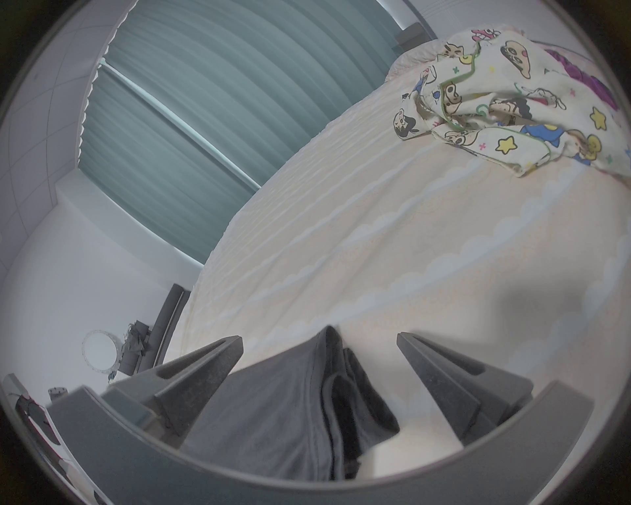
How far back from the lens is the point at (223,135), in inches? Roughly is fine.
44
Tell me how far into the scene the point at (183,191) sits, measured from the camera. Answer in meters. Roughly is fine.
1.44
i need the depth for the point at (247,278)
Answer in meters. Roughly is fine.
0.33
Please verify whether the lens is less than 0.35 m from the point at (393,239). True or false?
True
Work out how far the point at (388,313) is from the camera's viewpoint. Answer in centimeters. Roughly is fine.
11
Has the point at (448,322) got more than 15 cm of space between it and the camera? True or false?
False
